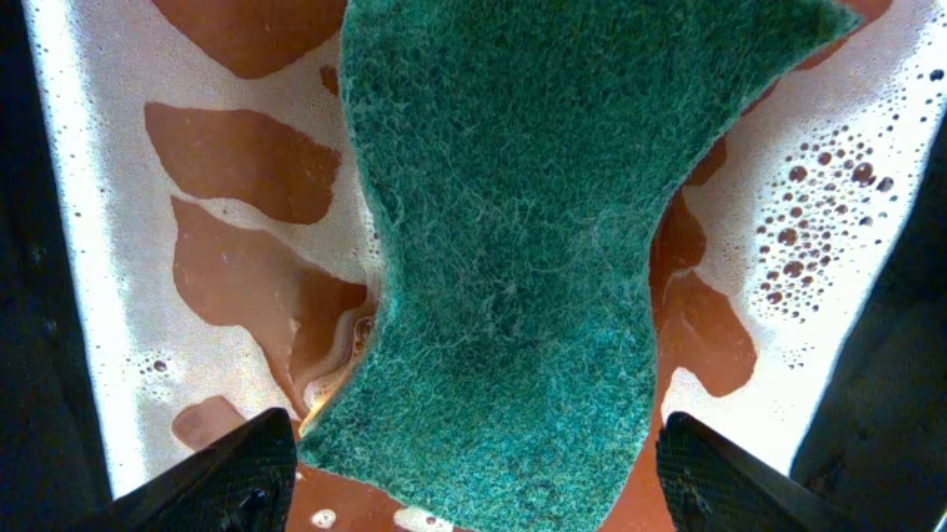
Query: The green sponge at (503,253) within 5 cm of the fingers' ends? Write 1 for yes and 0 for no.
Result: 1
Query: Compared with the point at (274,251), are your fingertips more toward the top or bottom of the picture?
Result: bottom
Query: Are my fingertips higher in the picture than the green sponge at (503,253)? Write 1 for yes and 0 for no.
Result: 0
